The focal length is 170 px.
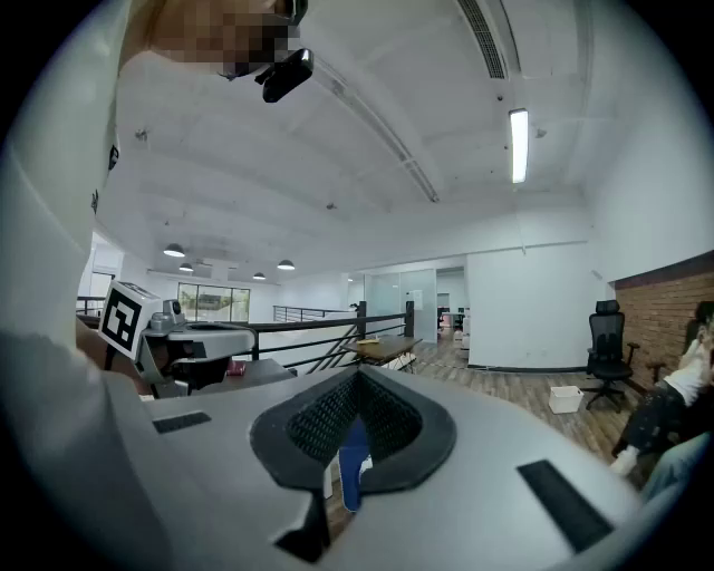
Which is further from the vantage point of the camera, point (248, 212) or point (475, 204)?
point (248, 212)

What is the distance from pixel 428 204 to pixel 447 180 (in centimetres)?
75.2

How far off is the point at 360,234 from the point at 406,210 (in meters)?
1.43

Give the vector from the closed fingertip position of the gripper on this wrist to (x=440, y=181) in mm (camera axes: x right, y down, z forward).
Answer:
(1545, -2007, 2611)

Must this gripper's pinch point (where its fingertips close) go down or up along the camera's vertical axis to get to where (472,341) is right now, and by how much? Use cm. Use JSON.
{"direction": "down", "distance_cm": 105.1}

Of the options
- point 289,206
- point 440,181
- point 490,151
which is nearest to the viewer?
point 490,151

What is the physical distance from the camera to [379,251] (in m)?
4.19

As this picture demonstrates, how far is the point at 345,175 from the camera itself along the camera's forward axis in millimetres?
2902

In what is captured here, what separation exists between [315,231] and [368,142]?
3.61 metres

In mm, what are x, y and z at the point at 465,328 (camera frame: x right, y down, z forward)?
(2699, 1142, 3755)

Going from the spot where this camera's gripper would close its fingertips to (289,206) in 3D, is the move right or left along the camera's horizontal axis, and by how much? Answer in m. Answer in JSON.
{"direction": "left", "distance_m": 1.780}

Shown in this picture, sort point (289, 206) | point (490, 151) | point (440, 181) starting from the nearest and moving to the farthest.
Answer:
point (490, 151) → point (440, 181) → point (289, 206)

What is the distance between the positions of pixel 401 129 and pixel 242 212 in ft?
14.26

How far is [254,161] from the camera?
234.1cm

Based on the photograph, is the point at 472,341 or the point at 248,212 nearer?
the point at 472,341

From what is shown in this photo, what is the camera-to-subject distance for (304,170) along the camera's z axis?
2716 mm

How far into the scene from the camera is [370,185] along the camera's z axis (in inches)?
125.39

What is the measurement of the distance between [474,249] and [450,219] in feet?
2.72

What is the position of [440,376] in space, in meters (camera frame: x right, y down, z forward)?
(1.384, 1.595, 2.491)

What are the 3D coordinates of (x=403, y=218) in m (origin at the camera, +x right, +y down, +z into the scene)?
(1.063, -1.589, 3.825)

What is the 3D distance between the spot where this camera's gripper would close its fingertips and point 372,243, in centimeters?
439.5

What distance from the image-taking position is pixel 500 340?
237.5 cm

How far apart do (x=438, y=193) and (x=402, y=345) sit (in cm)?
308.0

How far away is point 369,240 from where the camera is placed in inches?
173.39

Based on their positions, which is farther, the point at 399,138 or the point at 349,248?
the point at 349,248

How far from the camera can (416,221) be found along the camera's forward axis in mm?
3618

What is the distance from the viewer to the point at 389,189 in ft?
10.68
